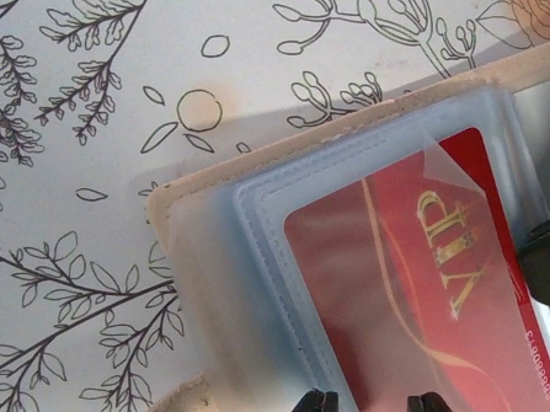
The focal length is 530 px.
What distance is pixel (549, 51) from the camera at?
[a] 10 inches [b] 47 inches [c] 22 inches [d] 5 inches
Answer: d
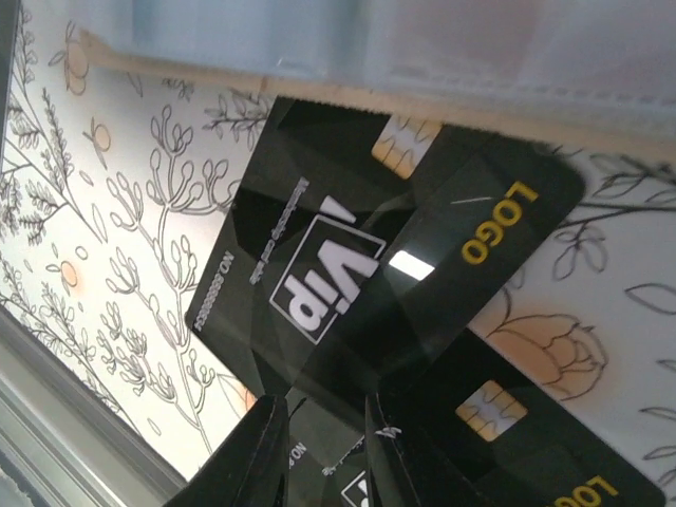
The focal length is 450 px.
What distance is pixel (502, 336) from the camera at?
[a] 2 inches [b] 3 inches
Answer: b
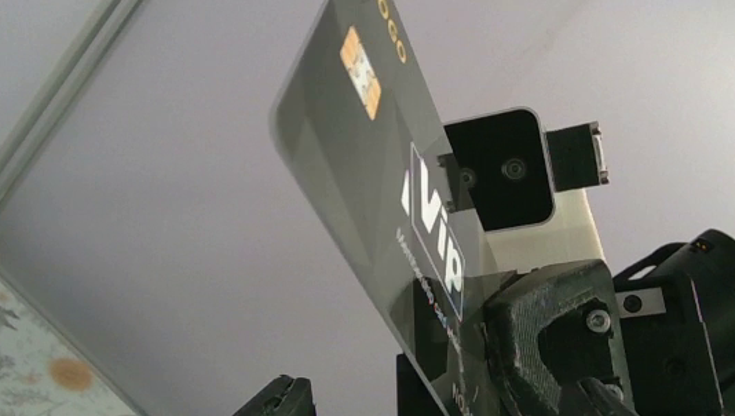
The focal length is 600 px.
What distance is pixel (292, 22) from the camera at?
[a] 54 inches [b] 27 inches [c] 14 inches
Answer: b
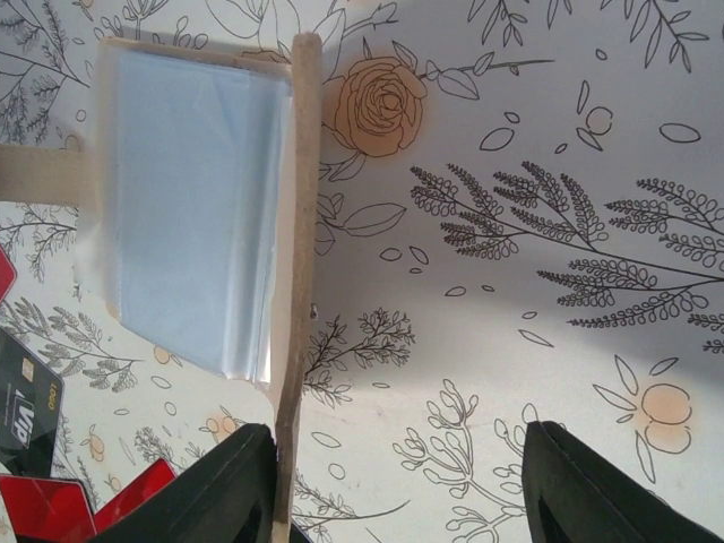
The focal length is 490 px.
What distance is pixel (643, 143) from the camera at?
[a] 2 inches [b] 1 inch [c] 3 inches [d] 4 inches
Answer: d
